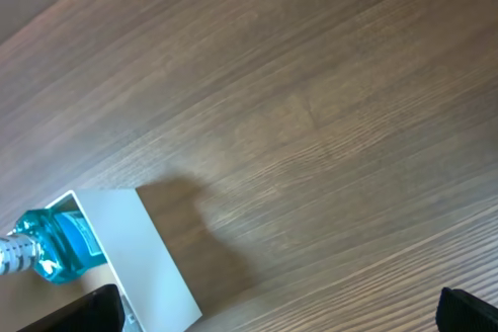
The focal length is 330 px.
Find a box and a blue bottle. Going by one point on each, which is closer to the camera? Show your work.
Box: at (11, 299), depth ≈ 39.8 cm
Blue bottle: at (52, 244), depth ≈ 30.4 cm
Compare the depths: 30.4 < 39.8
Closer: blue bottle
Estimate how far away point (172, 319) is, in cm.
36.5
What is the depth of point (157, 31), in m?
0.424
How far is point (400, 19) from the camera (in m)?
0.371
